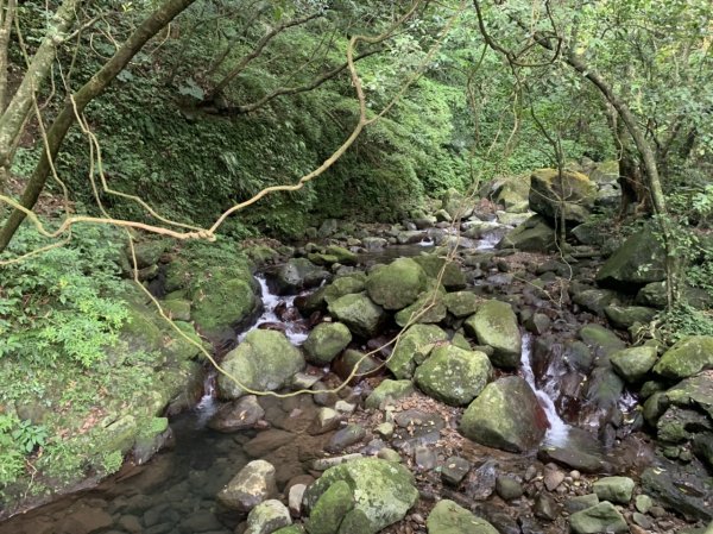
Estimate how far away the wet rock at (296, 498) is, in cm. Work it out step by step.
Opposite edges: (302, 483), (295, 516)
Real span ~ 31.6 cm
Span in pixels = sqrt((302 - 295)**2 + (516 - 483)**2) = 34 px
Focal length ~ 500 px
Distance = focal length * real span / span in pixels = 500 * 31.6 / 34 = 464.7 cm
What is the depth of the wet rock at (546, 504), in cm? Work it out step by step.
Opposite edges: (544, 492), (544, 520)
Real span ~ 25.8 cm
Span in pixels = 520 - 492 = 28 px
Distance = focal length * real span / span in pixels = 500 * 25.8 / 28 = 460.7 cm
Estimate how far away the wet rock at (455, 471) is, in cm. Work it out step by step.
Opposite edges: (455, 456), (455, 486)
Real span ~ 30.8 cm
Span in pixels = 486 - 456 = 30 px
Distance = focal length * real span / span in pixels = 500 * 30.8 / 30 = 513.3 cm
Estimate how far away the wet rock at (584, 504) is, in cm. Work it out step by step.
Opposite edges: (564, 507), (597, 496)
Real span ~ 31.9 cm
Span in pixels = sqrt((597 - 564)**2 + (507 - 496)**2) = 35 px
Distance = focal length * real span / span in pixels = 500 * 31.9 / 35 = 455.7 cm
